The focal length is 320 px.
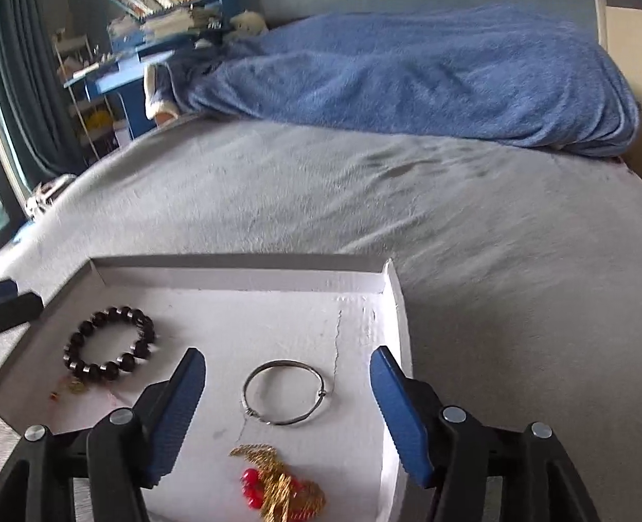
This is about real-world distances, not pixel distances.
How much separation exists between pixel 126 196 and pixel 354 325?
45.6 centimetres

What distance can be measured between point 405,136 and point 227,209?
1.397ft

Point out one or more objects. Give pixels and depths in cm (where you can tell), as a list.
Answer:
- silver bangle (289, 393)
- blue blanket (417, 72): 62.6 cm
- shallow white tray (237, 278): 25.0 cm
- dark bead bracelet (111, 343)

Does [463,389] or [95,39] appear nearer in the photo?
[463,389]

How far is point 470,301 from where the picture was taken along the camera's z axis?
0.236 m

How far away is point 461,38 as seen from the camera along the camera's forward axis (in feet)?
2.073

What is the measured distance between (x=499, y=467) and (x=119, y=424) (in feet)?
0.328

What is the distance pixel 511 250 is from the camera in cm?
28.4

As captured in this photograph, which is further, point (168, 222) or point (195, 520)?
point (168, 222)

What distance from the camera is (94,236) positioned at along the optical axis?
0.367 m

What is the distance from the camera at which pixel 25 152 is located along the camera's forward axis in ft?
3.663

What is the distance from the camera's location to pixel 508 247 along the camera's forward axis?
289mm

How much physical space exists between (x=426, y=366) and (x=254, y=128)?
687 millimetres

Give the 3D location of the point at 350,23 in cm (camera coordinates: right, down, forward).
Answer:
(11.5, -73.2, 77.7)

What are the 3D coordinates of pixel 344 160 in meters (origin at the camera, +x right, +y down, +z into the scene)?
(0.039, -0.158, 0.483)

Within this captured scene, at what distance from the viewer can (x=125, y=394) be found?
6.98 inches

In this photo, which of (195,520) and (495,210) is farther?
(495,210)

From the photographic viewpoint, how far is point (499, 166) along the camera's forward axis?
18.32 inches
